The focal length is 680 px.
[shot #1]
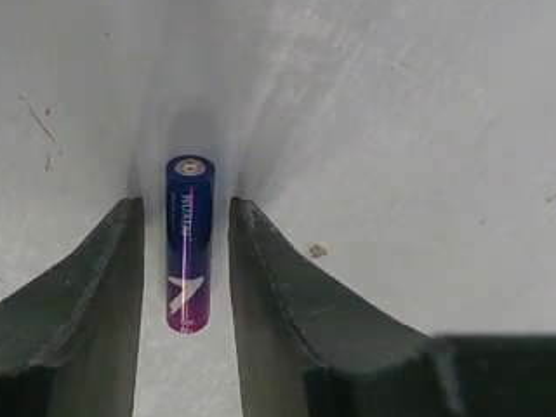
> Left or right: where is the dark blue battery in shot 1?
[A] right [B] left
B
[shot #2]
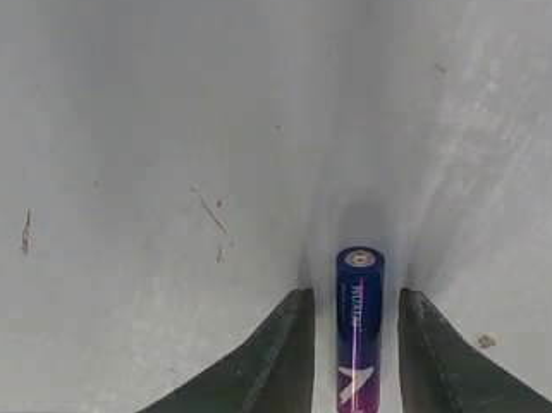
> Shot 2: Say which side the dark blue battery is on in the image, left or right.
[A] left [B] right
B
